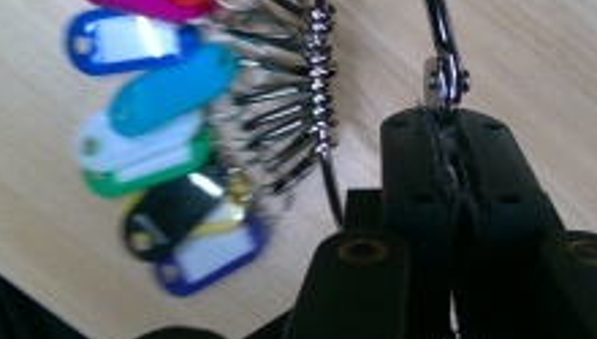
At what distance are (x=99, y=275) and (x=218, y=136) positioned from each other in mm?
75

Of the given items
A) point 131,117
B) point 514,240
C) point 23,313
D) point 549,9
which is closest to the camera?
point 514,240

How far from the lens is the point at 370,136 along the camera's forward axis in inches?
7.80

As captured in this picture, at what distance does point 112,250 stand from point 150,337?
17.3 cm

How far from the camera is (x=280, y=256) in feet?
0.71

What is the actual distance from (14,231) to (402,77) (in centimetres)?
15.3

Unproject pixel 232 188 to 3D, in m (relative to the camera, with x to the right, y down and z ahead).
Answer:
(-0.022, 0.006, 0.207)

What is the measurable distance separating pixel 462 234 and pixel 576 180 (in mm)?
121

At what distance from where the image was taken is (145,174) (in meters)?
0.21

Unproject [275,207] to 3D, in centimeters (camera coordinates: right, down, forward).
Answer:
(-0.7, 1.3, 21.1)

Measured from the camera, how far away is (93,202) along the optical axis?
226mm

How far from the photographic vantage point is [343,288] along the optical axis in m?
0.07

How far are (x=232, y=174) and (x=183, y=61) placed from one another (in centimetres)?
4.1

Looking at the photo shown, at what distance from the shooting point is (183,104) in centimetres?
19.4

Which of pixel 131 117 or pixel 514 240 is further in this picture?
pixel 131 117

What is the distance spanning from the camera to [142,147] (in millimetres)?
205

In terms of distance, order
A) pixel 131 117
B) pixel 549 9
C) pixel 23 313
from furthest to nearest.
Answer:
1. pixel 23 313
2. pixel 131 117
3. pixel 549 9

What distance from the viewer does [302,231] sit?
21.2 cm

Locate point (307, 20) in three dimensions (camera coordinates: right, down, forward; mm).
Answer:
(3, -47, 185)

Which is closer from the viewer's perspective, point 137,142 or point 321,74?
point 321,74

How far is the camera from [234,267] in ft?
0.71

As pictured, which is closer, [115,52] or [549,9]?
[549,9]

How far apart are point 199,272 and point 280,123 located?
62mm
